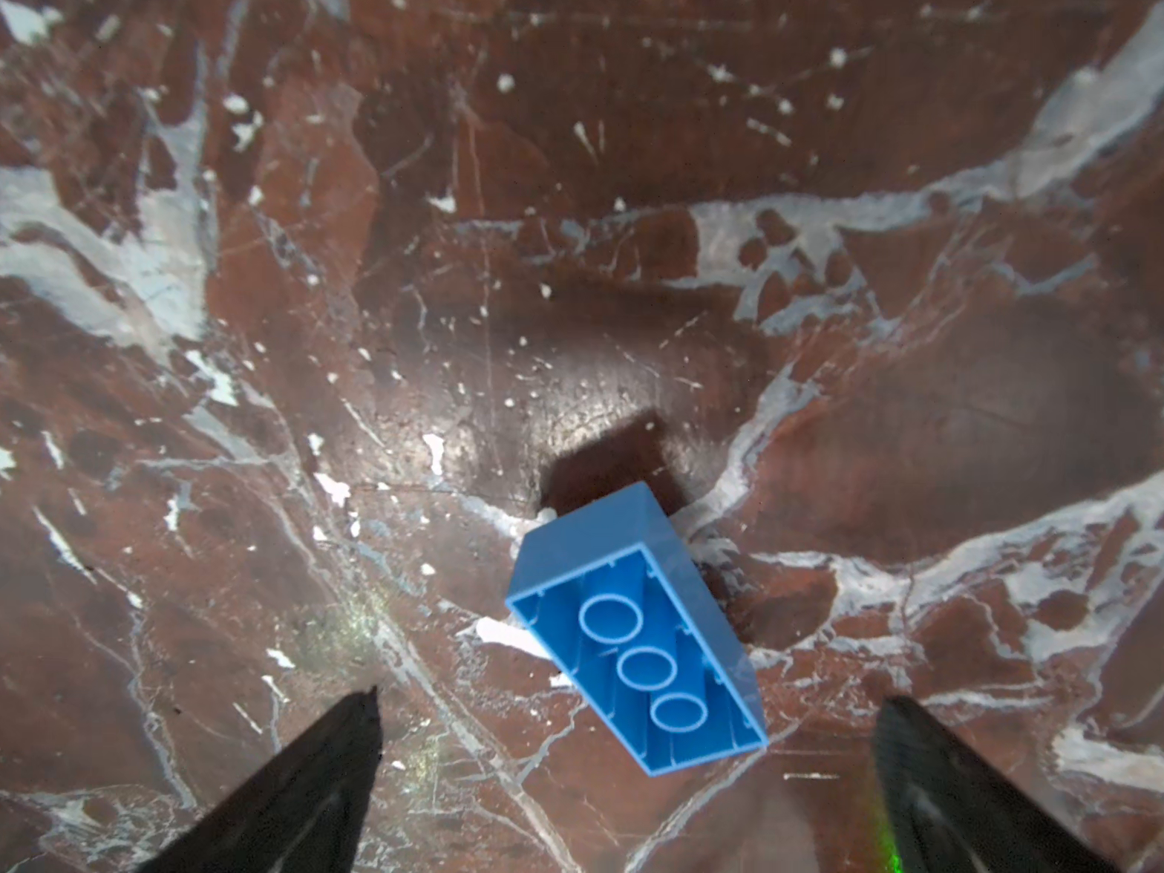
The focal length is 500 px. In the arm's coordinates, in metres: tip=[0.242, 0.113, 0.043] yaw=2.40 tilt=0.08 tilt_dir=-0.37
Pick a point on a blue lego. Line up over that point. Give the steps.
Blue lego: at (611, 599)
Going straight down, the gripper lands at: (619, 650)
Offset right in the picture ≈ -0.001 m
Offset up in the picture ≈ 0.015 m
Picture right, in the arm's axes = (cos(yaw), sin(yaw)) = (cos(2.40), sin(2.40)) = (-0.737, 0.675)
Picture up, in the arm's axes = (-sin(yaw), cos(yaw)) = (-0.675, -0.737)
Move = offset right × picture right + offset up × picture up = -0.001 × (-0.737, 0.675) + 0.015 × (-0.675, -0.737) = (-0.009, -0.012) m
Goal = tip + move = (0.242, 0.113) + (-0.009, -0.012) = (0.233, 0.101) m
Length of the move = √((-0.009)² + (-0.012)²) = 0.015 m
Lined up to begin with (within 0.02 m)? 0.015 < 0.02, so yes
